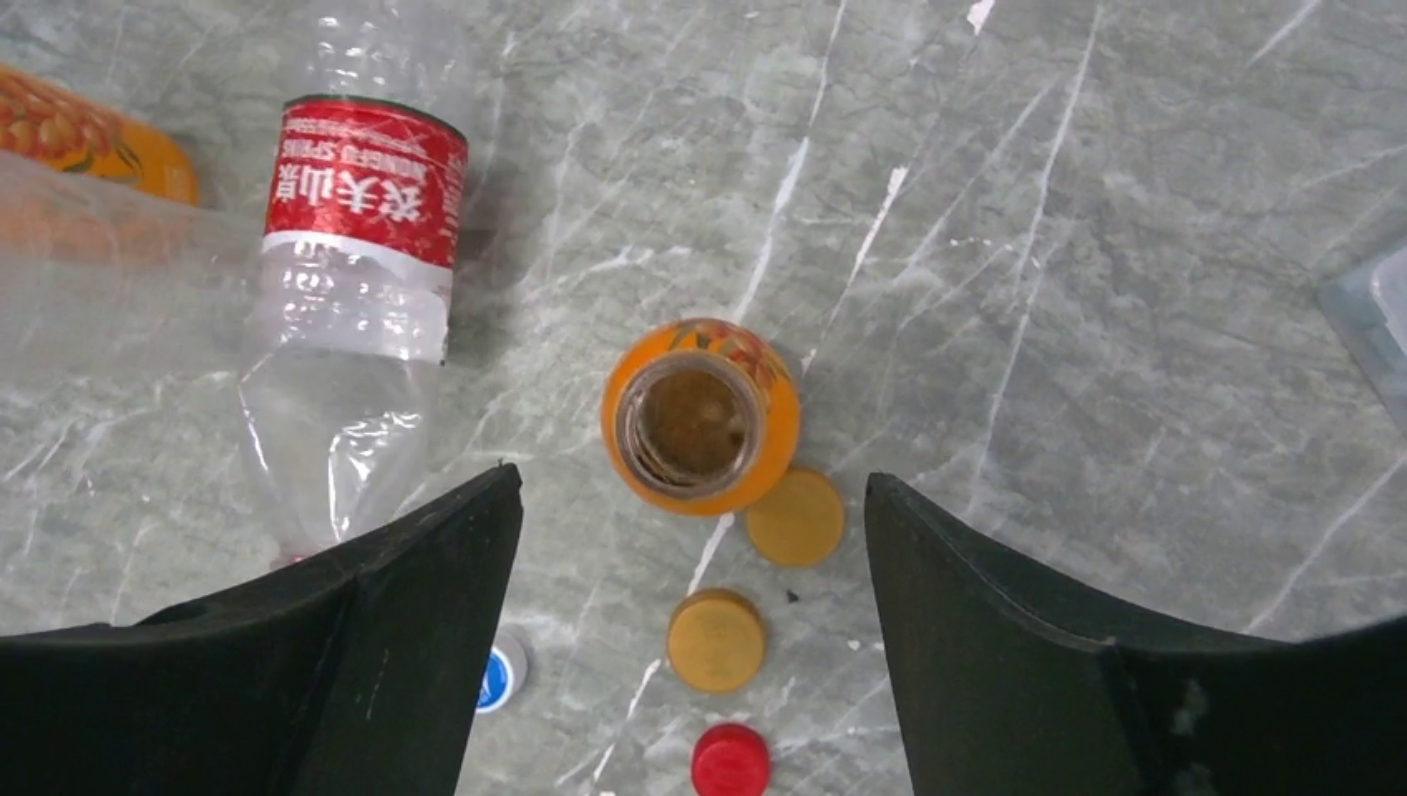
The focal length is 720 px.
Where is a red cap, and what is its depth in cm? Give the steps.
Pixel: (730, 755)
Edges: (692, 759), (769, 759)
Size in pixels = 769 - 692 = 77 px
Actual size ≈ 3.1 cm
Distance from the camera = focal length · actual size / size in pixels = 720 · 3.1 / 77 = 29.0 cm
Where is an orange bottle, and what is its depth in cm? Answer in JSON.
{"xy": [701, 407], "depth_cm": 19.3}
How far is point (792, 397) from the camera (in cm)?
23.2
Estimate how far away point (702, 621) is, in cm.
28.7
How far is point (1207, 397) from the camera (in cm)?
28.5
